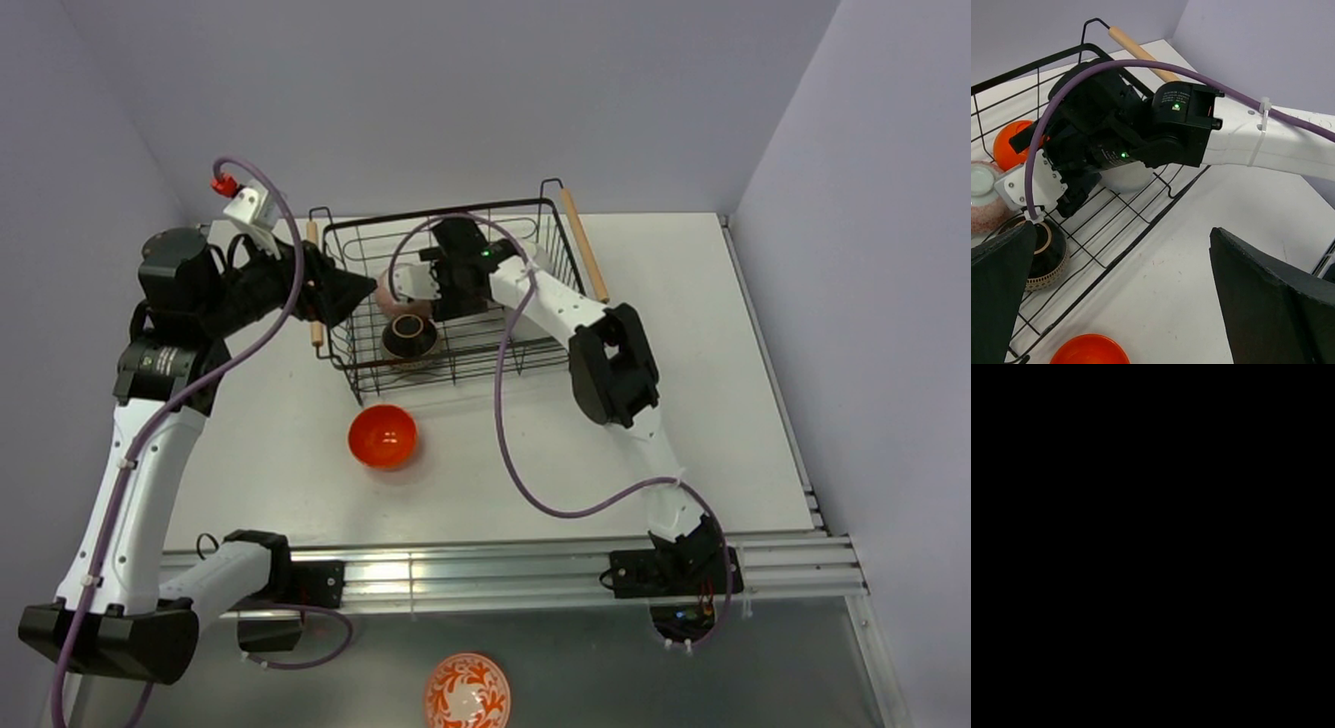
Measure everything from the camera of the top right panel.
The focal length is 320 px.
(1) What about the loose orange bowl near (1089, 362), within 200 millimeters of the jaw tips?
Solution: No.
